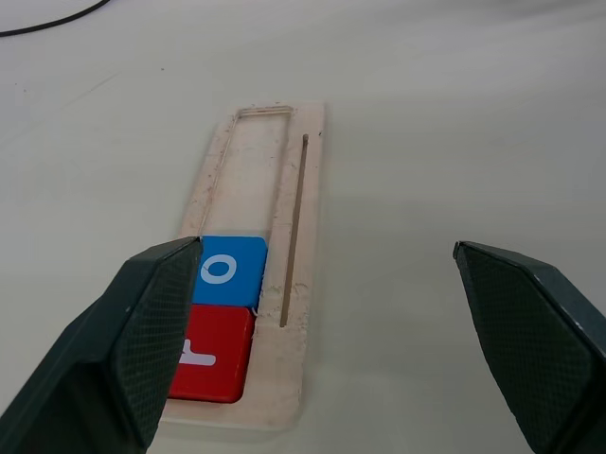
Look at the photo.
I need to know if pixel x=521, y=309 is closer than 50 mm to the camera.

No.

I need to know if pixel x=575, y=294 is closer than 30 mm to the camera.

No.

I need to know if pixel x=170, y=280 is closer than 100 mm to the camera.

Yes.

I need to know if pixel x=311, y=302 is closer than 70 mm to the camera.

No.

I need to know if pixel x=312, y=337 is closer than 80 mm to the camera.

No.

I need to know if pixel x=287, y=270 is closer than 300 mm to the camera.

Yes.

